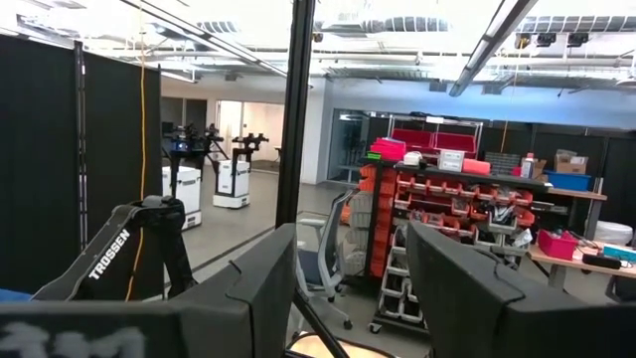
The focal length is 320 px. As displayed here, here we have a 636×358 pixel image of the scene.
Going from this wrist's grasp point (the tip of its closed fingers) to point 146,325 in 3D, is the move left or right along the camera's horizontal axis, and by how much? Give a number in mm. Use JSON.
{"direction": "left", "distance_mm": 29}

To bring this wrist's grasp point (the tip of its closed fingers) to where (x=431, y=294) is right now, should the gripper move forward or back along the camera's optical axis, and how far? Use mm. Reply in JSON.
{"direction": "back", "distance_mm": 24}

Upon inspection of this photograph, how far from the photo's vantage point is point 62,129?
72.22 inches

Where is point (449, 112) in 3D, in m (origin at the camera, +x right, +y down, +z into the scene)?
(2.028, -1.061, 4.976)

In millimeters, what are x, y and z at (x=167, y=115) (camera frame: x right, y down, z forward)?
(-2438, -1047, 5130)

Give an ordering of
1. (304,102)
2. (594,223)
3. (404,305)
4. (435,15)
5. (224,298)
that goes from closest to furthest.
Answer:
(224,298)
(304,102)
(404,305)
(435,15)
(594,223)

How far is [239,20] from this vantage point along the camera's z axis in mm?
3913

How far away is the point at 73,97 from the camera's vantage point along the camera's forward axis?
6.061 ft

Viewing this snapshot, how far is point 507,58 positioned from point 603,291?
9.746ft

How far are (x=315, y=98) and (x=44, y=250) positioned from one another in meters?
4.448

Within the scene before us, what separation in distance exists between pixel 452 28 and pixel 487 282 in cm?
423.1

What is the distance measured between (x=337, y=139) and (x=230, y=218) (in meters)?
2.225

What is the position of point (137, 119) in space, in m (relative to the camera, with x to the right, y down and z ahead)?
(-1.253, -0.422, 2.199)

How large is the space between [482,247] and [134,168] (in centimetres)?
239.9

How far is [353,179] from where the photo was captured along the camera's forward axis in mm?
5439

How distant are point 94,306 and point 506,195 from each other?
7.616ft

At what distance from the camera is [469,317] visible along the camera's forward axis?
6.8cm

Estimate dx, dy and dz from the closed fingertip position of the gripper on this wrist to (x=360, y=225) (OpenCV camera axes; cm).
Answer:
(34.8, 36.8, 270.9)

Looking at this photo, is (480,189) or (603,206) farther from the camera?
(603,206)

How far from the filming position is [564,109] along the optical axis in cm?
450.0

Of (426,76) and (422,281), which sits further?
(426,76)

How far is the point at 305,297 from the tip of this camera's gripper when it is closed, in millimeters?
639

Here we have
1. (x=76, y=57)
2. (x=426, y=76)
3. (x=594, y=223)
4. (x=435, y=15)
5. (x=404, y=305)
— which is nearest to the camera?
(x=76, y=57)

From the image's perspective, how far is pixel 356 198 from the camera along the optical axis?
2.836 meters

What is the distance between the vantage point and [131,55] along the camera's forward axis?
15.420 ft

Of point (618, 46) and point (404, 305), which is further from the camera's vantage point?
point (618, 46)

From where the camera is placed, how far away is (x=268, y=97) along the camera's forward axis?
5079 mm
